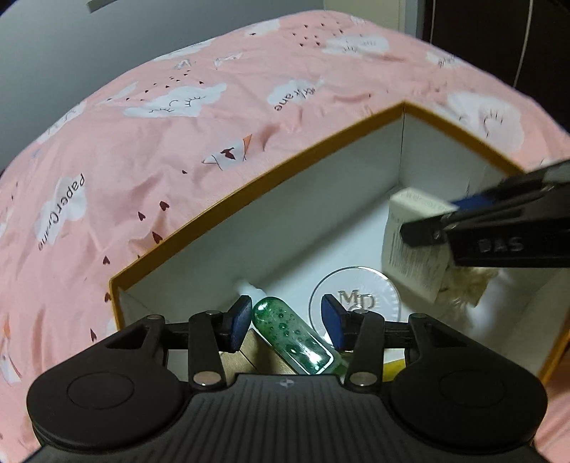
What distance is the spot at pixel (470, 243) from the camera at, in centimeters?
~9.4 cm.
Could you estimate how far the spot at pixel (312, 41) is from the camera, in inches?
~26.1 in.
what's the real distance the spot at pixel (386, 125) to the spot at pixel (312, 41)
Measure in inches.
~26.9 in.
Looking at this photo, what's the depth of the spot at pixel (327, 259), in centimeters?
~25.6 cm.
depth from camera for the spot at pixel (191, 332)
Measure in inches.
~3.4 in.
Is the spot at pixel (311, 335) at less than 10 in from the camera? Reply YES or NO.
YES.
